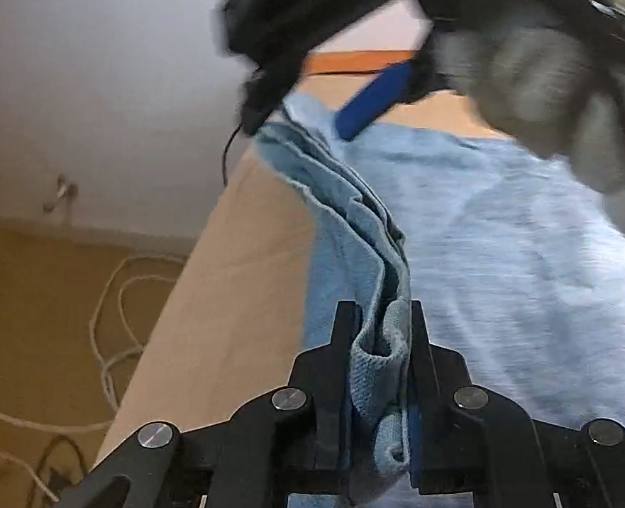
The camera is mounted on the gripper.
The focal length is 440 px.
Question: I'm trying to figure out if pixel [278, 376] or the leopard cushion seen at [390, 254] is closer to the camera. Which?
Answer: Leopard cushion not found.

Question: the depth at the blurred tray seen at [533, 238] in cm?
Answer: No blurred tray in this image.

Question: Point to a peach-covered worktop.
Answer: [246, 269]

